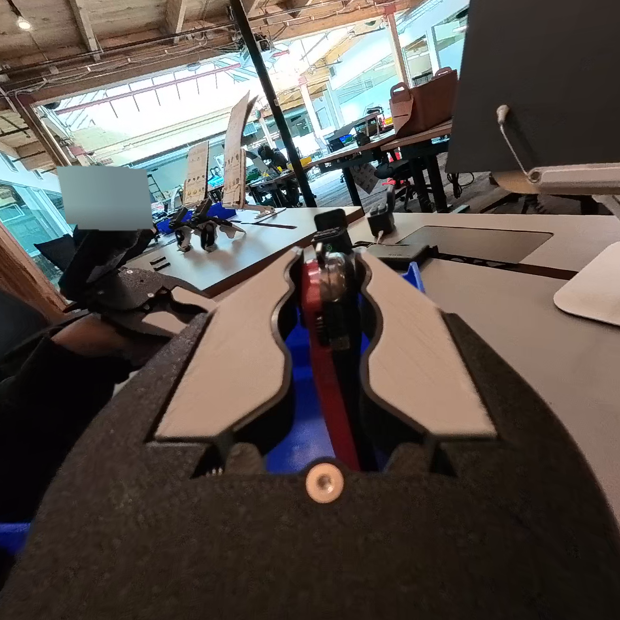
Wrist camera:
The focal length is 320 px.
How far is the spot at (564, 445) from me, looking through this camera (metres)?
around 0.061 metres
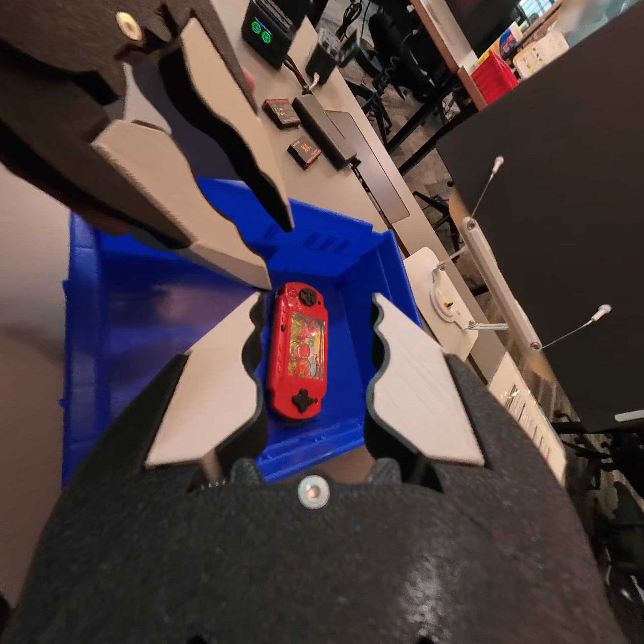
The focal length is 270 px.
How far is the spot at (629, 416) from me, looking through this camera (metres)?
around 0.351 metres
